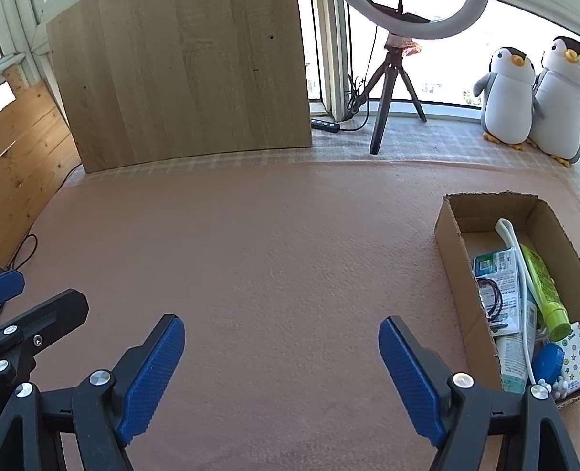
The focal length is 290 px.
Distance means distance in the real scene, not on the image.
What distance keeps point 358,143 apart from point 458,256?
311 mm

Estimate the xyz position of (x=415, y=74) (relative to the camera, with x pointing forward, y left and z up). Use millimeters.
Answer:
(538, -277, 355)

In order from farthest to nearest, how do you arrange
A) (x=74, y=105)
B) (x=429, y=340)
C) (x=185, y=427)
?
(x=74, y=105)
(x=429, y=340)
(x=185, y=427)

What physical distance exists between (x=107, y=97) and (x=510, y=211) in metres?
0.740

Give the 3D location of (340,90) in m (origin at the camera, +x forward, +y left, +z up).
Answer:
(0.528, -0.101, 0.286)

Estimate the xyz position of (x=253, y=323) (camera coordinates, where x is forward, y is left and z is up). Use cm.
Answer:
(30.4, 3.8, -9.4)

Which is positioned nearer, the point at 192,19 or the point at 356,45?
the point at 192,19

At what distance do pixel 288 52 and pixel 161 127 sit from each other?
28.7cm

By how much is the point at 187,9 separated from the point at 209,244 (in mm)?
407

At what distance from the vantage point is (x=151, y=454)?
20.8 centimetres

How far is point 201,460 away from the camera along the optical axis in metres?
0.206

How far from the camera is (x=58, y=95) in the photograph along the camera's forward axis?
529 millimetres

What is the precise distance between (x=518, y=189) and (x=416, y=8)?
1.133 feet

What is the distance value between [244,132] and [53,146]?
20.54 inches

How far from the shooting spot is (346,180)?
44.6 centimetres

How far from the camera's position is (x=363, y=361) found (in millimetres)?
262

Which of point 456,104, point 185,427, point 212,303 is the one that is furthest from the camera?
point 456,104

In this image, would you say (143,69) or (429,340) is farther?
(143,69)

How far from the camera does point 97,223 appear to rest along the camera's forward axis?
1.496 ft

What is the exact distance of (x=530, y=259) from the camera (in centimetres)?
26.6

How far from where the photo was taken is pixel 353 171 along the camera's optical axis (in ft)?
1.509

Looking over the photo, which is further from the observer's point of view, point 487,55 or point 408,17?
point 487,55

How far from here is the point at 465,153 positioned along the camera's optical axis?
474 millimetres
